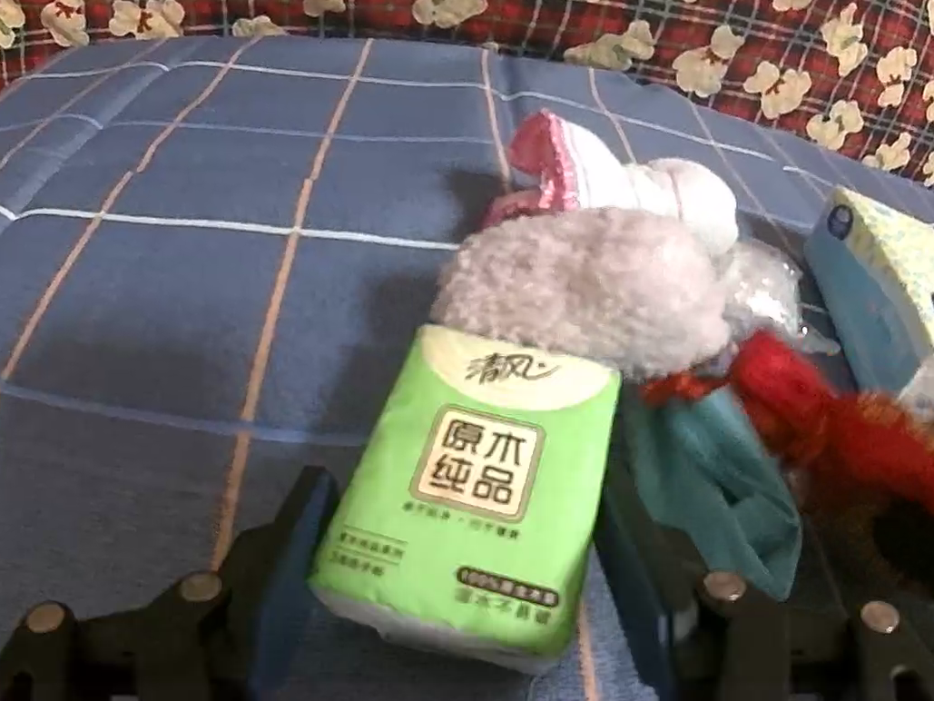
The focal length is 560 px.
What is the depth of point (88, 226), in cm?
19.0
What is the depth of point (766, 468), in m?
0.12
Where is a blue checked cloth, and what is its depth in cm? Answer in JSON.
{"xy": [152, 288], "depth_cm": 17.4}
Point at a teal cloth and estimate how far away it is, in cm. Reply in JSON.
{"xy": [707, 480], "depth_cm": 12.7}
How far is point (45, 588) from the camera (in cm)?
9.8
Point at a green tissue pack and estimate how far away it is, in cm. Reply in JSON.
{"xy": [456, 542], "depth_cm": 9.3}
